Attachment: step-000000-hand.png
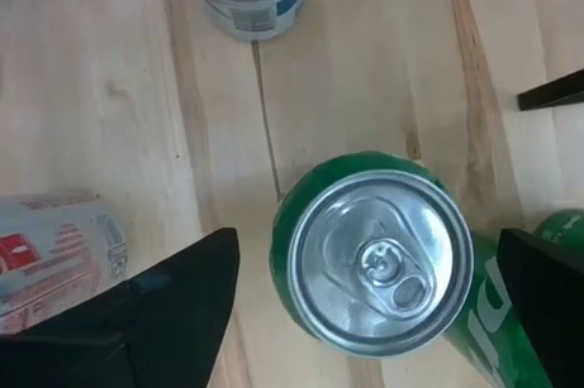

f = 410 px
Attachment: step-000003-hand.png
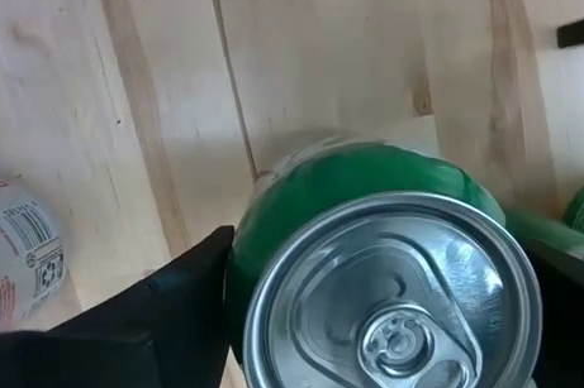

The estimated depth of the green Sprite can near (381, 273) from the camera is 7 cm.
